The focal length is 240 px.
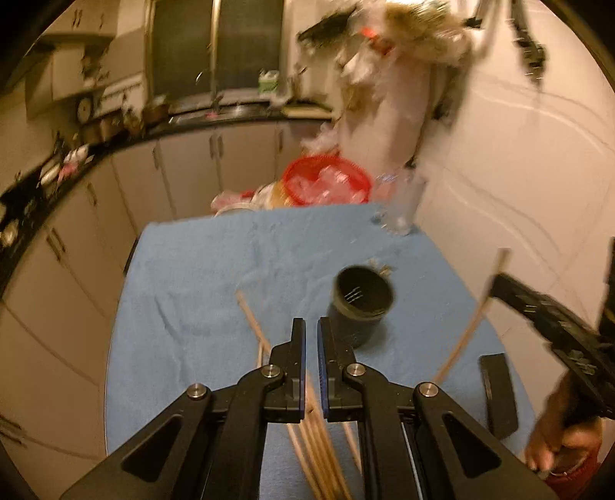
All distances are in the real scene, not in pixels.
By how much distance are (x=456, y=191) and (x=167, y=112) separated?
6.131 ft

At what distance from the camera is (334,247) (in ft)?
1.603

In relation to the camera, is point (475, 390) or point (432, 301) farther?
point (432, 301)

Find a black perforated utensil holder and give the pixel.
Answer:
[360, 307]

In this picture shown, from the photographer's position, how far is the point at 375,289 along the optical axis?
0.316m

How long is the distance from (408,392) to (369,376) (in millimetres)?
16

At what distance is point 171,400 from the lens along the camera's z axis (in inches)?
9.56

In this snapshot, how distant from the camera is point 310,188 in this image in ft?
2.418

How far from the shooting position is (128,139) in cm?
100.0

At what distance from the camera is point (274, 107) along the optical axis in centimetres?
136.3

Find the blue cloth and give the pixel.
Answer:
(211,288)

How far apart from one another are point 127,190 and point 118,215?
0.180 meters

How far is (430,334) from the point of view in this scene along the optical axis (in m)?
0.355

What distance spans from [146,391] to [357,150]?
3.886ft

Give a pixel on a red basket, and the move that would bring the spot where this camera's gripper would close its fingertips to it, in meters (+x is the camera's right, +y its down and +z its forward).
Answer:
(326,184), offset (0.067, -0.303, 0.633)

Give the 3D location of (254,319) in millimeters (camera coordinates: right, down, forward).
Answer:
(-82, 86, 353)

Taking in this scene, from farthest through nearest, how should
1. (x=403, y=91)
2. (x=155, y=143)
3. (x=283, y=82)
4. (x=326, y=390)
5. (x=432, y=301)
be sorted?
(x=283, y=82) > (x=155, y=143) > (x=403, y=91) > (x=432, y=301) > (x=326, y=390)

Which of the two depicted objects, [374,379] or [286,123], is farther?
[286,123]

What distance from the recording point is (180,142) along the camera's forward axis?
3.640 ft

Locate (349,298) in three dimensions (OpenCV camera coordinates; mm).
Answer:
(60, 49, 333)
